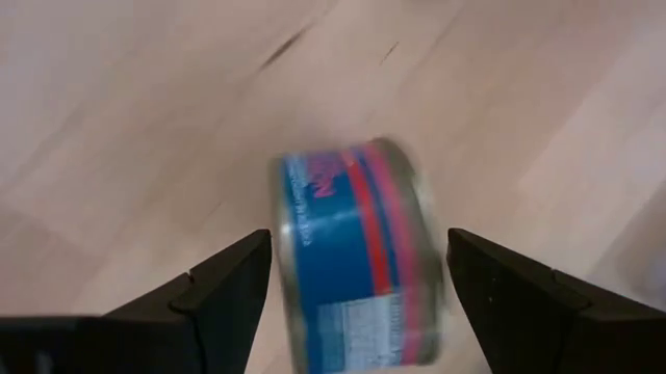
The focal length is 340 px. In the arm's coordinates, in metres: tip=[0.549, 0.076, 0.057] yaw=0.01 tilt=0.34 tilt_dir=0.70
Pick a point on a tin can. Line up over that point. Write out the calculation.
Tin can: pixel (354, 259)
Going straight down, the gripper lands at: (363, 243)
Error right in the image ~ -0.006 m
Error up in the image ~ -0.002 m
Image right, in the arm's axes = (cos(yaw), sin(yaw)) = (cos(0.01), sin(0.01)) = (1.000, 0.010)
Image up, in the arm's axes = (-sin(yaw), cos(yaw)) = (-0.010, 1.000)
Move = error right * image right + error up * image up = -0.006 * (1.000, 0.010) + (-0.002) * (-0.010, 1.000) = (-0.006, -0.002) m
Target = tip + move = (0.549, 0.076) + (-0.006, -0.002) = (0.543, 0.074) m
Length of the move = sqrt((-0.006)**2 + (-0.002)**2) = 0.006 m
Lined up before moving (within 0.02 m)? 0.006 < 0.02, so yes
